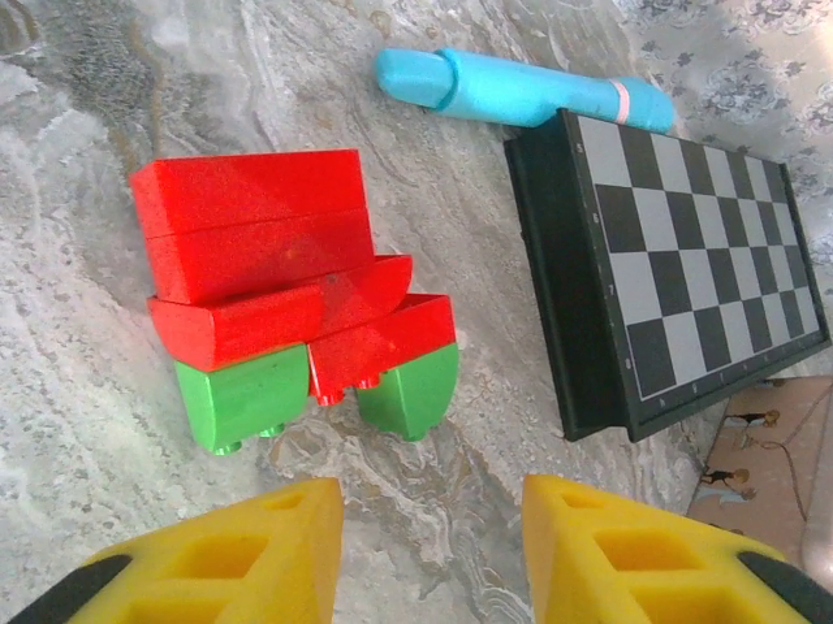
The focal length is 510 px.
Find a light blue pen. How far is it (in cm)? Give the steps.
Location: (466, 85)
Opposite edges: (519, 126), (528, 65)
Size in pixels = √((528 - 519)² + (126 - 65)²) = 62 px
Physical size ≈ 3.2 cm
Distance from the camera = focal length · physical size / size in pixels = 510 · 3.2 / 62 = 26.3 cm
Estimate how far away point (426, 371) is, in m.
0.19
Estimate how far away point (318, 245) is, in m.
0.16
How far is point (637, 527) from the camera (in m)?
0.07
